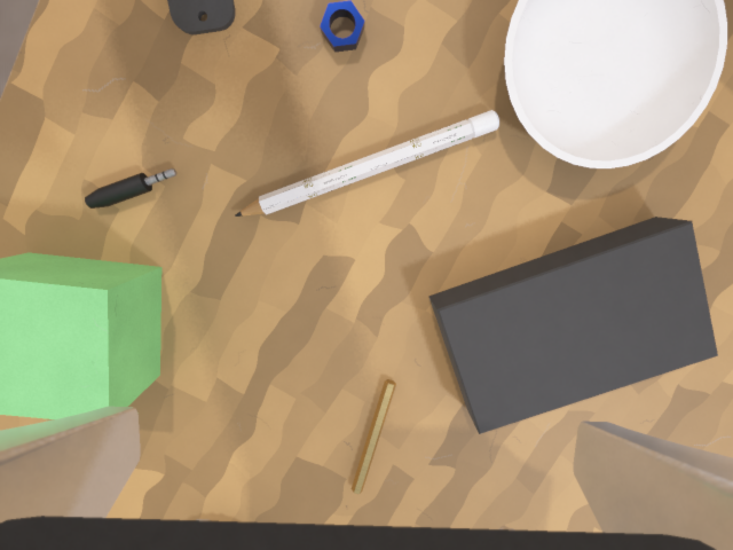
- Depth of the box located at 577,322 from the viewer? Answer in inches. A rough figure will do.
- roughly 7 inches
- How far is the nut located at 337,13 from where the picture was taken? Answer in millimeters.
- roughly 176 millimeters
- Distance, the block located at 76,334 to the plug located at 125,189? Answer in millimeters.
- roughly 64 millimeters
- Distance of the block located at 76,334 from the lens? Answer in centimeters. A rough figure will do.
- roughly 16 centimeters
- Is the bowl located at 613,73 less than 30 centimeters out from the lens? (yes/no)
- yes
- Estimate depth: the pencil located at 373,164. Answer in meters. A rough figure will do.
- roughly 0.19 meters
